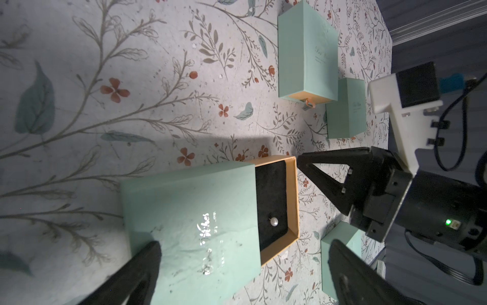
If the mint sleeve at pixel (x=189, y=211) and the single pearl earring at pixel (x=274, y=222) traded places, would the mint sleeve at pixel (x=189, y=211) end up to the right or left of the single pearl earring at pixel (x=274, y=222)? right
Using only one horizontal arrow key, which one, left or right, walks a crosshair from the single pearl earring at pixel (x=274, y=222) onto the mint sleeve at pixel (x=189, y=211)? left
If the camera may only move in a straight line, which of the single pearl earring at pixel (x=274, y=222) or the mint sleeve at pixel (x=189, y=211) is the longer trip to bump? the single pearl earring
Which of the single pearl earring at pixel (x=274, y=222) or the mint sleeve at pixel (x=189, y=211) could the wrist camera touch with a longer straight move? the single pearl earring
